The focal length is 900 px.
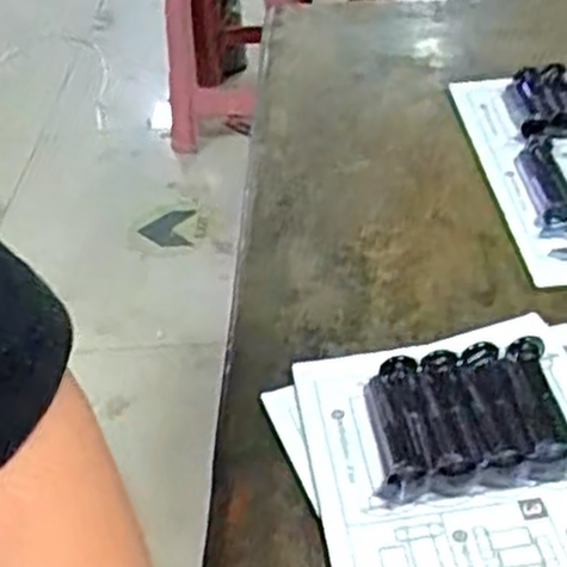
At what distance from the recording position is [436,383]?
1.364 ft

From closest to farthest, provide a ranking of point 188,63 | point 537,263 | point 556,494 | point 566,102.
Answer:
point 556,494
point 537,263
point 566,102
point 188,63

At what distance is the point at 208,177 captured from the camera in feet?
6.485

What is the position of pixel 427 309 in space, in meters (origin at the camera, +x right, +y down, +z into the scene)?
(0.078, 0.014, 0.485)

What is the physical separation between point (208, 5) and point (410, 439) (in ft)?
6.407

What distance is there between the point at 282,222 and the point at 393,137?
12.3 cm

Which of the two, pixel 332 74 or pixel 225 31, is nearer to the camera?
pixel 332 74

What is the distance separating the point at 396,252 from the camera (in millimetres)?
525

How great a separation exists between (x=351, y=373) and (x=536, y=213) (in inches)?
6.57

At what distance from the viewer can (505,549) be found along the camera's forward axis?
1.167ft

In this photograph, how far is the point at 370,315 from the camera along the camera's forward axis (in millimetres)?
482

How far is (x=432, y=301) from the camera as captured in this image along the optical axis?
1.607 feet

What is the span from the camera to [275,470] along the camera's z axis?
405 mm

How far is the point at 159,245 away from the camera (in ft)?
6.038

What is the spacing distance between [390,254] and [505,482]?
0.182 meters

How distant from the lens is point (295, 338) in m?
0.475

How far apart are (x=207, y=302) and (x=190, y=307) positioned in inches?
1.45

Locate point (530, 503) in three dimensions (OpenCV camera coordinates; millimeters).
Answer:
(102, 91, 370)

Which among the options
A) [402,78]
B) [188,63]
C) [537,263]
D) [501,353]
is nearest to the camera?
[501,353]

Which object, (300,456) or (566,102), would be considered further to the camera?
(566,102)

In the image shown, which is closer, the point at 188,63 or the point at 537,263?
the point at 537,263

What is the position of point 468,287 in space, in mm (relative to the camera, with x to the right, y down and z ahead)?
(102, 2, 496)

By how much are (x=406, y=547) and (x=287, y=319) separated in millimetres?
162
